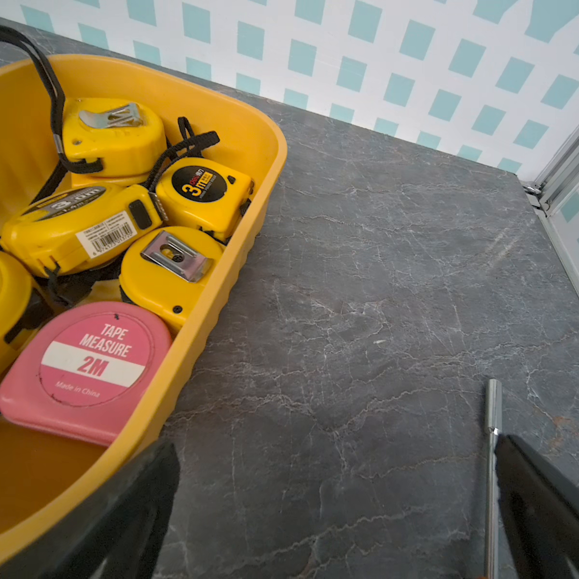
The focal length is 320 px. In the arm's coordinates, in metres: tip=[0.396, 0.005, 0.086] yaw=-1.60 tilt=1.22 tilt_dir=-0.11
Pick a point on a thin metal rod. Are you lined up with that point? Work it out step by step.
Thin metal rod: pixel (492, 416)
Going straight down, the gripper lands at: (294, 518)
Error right in the picture ≈ 0.116 m
Error up in the picture ≈ 0.054 m
Picture right, in the arm's axes = (cos(yaw), sin(yaw)) = (cos(-1.60), sin(-1.60)) = (-0.029, -1.000)
Picture up, in the arm's axes = (-sin(yaw), cos(yaw)) = (1.000, -0.029)
Move = error right × picture right + error up × picture up = 0.116 × (-0.029, -1.000) + 0.054 × (1.000, -0.029) = (0.051, -0.118) m
New position = tip + move = (0.396, 0.005) + (0.051, -0.118) = (0.447, -0.113) m
Distance to move = √(0.051² + (-0.118)²) = 0.129 m
Lined up (within 0.02 m)? 0.129 ≥ 0.02, so no
